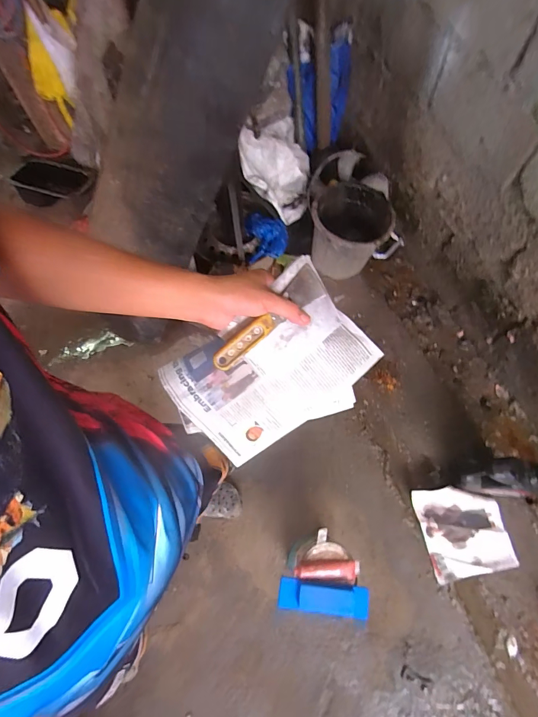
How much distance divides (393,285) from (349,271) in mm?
210

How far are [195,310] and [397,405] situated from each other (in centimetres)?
111.8

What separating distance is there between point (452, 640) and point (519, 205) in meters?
1.279

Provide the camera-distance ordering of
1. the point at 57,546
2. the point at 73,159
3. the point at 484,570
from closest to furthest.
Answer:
the point at 57,546, the point at 484,570, the point at 73,159

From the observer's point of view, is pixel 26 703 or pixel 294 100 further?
pixel 294 100

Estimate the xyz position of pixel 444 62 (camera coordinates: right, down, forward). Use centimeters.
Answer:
(48.9, -82.3, 101.9)

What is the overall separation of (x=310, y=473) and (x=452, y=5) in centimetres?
134.4

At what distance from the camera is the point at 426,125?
1184 millimetres

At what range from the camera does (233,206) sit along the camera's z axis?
142.0 centimetres

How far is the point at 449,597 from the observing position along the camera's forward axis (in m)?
1.125

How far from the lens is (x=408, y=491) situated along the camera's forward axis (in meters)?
1.224

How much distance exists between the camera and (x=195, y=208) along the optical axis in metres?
1.047

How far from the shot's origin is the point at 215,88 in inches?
31.71

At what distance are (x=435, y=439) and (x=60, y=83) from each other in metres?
1.987

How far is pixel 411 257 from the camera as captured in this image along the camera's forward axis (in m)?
1.595

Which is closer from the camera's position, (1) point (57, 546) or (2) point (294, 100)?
(1) point (57, 546)

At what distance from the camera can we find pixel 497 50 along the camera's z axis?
896 mm

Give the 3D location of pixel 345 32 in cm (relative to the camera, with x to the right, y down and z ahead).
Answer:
(26.7, -113.3, 127.2)

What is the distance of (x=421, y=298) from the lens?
1503mm

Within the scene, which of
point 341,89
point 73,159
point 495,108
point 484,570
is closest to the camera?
point 495,108

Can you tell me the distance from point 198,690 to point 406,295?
1511 mm

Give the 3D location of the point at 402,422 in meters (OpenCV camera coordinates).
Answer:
(0.487, 0.234, 1.334)

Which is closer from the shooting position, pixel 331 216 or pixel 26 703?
pixel 26 703
